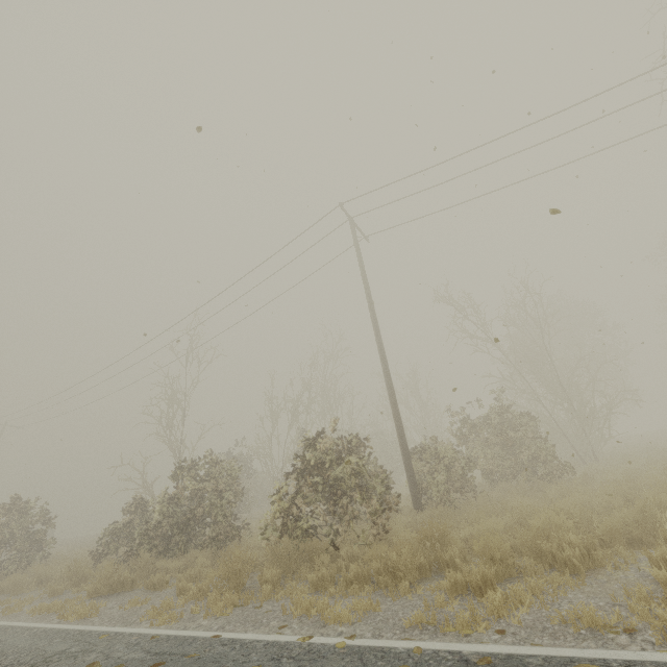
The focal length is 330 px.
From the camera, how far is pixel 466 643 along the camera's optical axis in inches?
120

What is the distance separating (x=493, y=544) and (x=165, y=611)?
5.96 metres

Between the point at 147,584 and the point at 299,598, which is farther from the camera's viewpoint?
the point at 147,584

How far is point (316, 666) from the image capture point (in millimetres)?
3018

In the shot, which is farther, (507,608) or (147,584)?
(147,584)

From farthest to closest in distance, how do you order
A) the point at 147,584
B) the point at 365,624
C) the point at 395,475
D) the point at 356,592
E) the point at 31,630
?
the point at 395,475
the point at 147,584
the point at 31,630
the point at 356,592
the point at 365,624

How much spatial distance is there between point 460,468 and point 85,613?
9814 millimetres

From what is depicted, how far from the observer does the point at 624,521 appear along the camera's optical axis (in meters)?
5.69

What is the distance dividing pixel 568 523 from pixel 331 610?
388 centimetres

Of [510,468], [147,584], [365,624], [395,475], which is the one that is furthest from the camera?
[395,475]

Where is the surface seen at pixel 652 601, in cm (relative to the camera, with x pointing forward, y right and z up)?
(337, 323, -271)

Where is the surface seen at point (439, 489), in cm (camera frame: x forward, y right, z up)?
(1001, 317, -468)

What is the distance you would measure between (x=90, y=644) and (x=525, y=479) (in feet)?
39.6

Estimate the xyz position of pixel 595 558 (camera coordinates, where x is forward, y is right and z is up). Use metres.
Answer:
(4.60, 3.62, -3.10)

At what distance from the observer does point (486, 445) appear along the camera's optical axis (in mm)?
13125

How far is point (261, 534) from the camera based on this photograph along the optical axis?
25.5 feet

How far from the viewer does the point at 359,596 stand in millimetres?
5113

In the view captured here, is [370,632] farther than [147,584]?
No

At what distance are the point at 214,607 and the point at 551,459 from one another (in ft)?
36.8

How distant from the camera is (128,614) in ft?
21.0

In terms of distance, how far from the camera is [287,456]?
20047 millimetres

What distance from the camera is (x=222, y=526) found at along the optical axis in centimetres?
1041

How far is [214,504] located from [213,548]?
3.95ft
